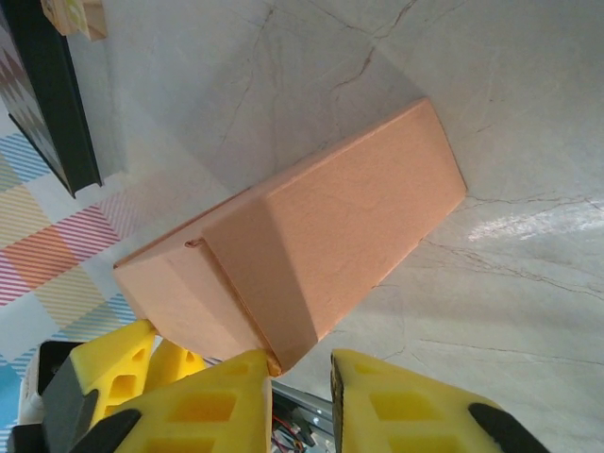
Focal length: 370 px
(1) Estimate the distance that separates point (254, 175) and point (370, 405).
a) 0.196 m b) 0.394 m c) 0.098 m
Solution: a) 0.196 m
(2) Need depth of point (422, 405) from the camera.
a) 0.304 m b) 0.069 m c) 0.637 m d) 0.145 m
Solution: b) 0.069 m
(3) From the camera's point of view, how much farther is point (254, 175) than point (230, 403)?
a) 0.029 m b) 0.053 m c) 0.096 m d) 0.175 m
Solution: d) 0.175 m
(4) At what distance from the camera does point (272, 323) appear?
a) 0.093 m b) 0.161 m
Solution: a) 0.093 m
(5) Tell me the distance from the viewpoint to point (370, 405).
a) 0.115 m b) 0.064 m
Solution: b) 0.064 m
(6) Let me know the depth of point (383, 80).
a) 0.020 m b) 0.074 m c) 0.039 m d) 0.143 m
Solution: d) 0.143 m
